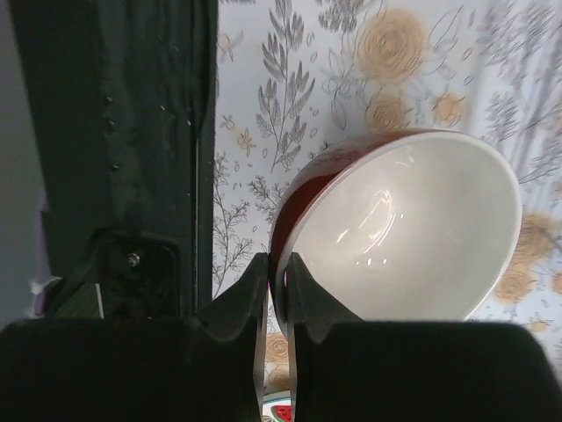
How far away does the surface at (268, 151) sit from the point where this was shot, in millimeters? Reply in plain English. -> The surface at (268, 151) has a depth from the camera of 244mm.
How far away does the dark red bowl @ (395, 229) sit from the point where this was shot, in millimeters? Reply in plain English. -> The dark red bowl @ (395, 229) has a depth from the camera of 193mm.
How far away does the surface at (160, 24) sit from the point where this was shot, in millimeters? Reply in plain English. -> The surface at (160, 24) has a depth from the camera of 218mm.
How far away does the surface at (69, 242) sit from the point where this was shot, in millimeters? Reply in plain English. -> The surface at (69, 242) has a depth from the camera of 289mm.
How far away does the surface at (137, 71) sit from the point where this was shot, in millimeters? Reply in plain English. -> The surface at (137, 71) has a depth from the camera of 230mm.
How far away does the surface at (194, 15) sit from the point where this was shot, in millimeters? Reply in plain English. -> The surface at (194, 15) has a depth from the camera of 214mm.
